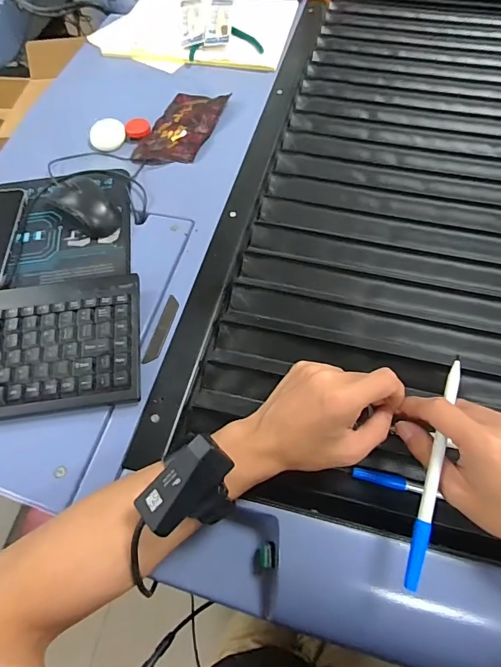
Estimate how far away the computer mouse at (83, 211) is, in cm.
52.0
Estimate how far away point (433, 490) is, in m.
0.31
